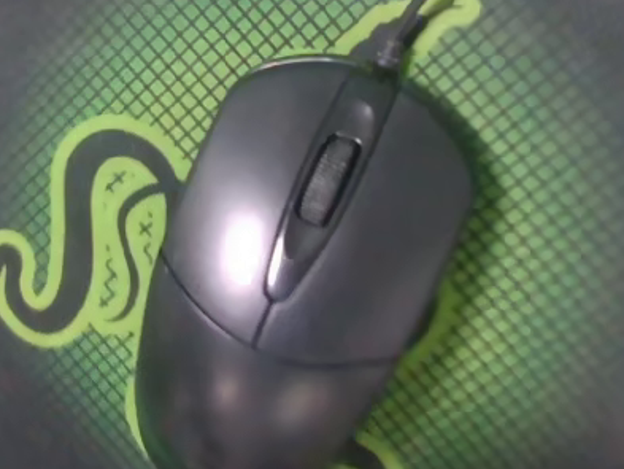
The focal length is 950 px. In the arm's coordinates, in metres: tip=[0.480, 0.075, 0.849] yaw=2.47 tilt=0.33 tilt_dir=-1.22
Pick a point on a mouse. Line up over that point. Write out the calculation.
Mouse: pixel (318, 213)
Going straight down, the gripper lands at: (355, 256)
Error right in the image ≈ -0.008 m
Error up in the image ≈ 0.007 m
Image right, in the arm's axes = (cos(yaw), sin(yaw)) = (cos(2.47), sin(2.47)) = (-0.783, 0.622)
Image up, in the arm's axes = (-sin(yaw), cos(yaw)) = (-0.622, -0.783)
Move = error right × image right + error up × image up = -0.008 × (-0.783, 0.622) + 0.007 × (-0.622, -0.783) = (0.002, -0.010) m
New position = tip + move = (0.480, 0.075) + (0.002, -0.010) = (0.482, 0.065) m
Length of the move = √(0.002² + (-0.010)²) = 0.010 m
Lined up to begin with (within 0.02 m)? 0.010 < 0.02, so yes
